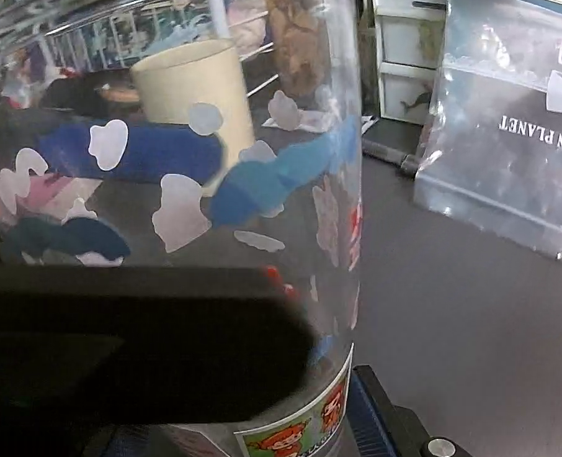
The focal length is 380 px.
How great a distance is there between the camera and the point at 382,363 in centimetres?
15.0

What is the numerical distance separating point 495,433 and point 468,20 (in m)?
0.242

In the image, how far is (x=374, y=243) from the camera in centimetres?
20.8

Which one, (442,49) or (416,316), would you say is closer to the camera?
(416,316)

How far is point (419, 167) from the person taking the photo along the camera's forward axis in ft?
0.740

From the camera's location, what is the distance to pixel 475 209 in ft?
0.687

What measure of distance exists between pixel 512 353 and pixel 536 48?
188 mm

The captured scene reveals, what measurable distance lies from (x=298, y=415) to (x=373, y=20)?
0.312m

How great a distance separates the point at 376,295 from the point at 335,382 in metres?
0.106

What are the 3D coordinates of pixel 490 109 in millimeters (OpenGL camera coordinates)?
(134, 79, -211)

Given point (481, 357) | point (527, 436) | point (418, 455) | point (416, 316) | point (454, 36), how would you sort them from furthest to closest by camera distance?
1. point (454, 36)
2. point (416, 316)
3. point (481, 357)
4. point (527, 436)
5. point (418, 455)

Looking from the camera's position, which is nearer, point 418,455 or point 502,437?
point 418,455

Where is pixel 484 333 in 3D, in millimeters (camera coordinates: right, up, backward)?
(95, -45, -153)

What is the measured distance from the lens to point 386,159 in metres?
0.273

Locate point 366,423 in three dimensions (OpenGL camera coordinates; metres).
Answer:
(0.024, -0.052, -0.092)

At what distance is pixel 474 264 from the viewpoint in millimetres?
187

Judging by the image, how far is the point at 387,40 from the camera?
0.944ft

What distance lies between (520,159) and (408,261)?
0.101 metres

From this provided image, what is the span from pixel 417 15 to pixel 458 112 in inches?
3.94

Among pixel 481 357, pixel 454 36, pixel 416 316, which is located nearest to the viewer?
pixel 481 357

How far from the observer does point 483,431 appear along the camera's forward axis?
0.389 feet

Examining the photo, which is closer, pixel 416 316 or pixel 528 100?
pixel 416 316

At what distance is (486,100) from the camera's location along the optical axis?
0.693ft
